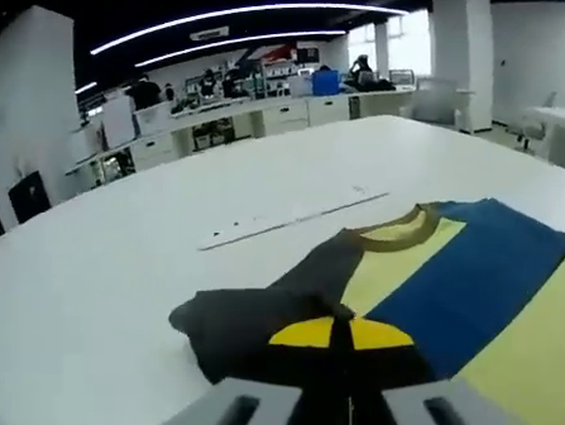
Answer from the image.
How far into the scene is pixel column 135, row 161, counting from the camera in cm? 194 centimetres
At what distance from the camera does pixel column 133, row 110 appear in cm? 189 centimetres
From the viewpoint of this shot, is pixel column 497, row 366 under 28 centimetres away? Write 1 for yes and 0 for no. 1
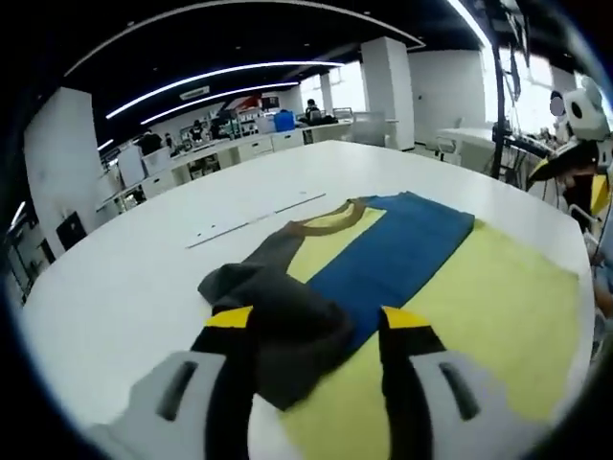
How far into the scene is pixel column 316, row 319, counting from the camera in cm? 15 centimetres
At what distance from the camera does pixel column 408, row 347 appear in cm? 7 centimetres
From the viewpoint of this shot, is pixel column 266, row 125 under 140 centimetres away? Write 1 for yes and 0 for no. 0
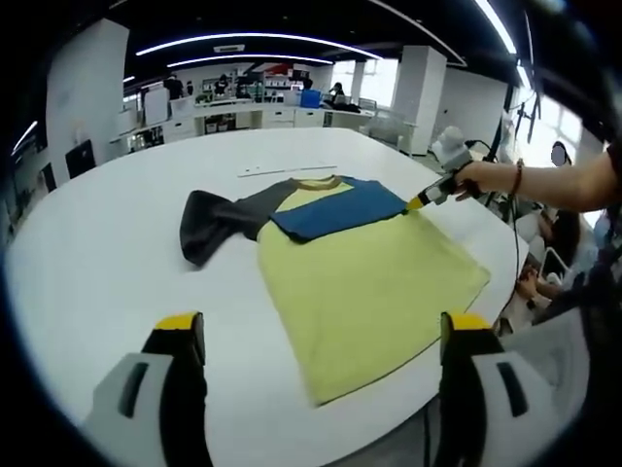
How far into the scene is pixel column 369, row 310, counting from the camera in cm? 24 centimetres
At what distance from the camera does pixel column 463, row 81 appear in cm? 287 centimetres
From the viewpoint of this shot, is pixel column 281, row 116 under 100 centimetres away? Write 1 for yes and 0 for no. 0
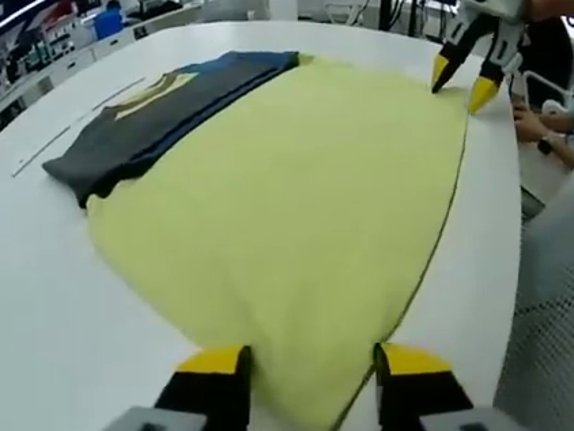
How far into the scene is pixel column 463, row 84, counting from the camera in cm? 32 centimetres
At what distance from the camera does pixel column 129, row 79 appear in cm? 45 centimetres
From the viewpoint of this shot, is pixel column 180, row 220 under 30 centimetres away? Write 1 for yes and 0 for no. 1
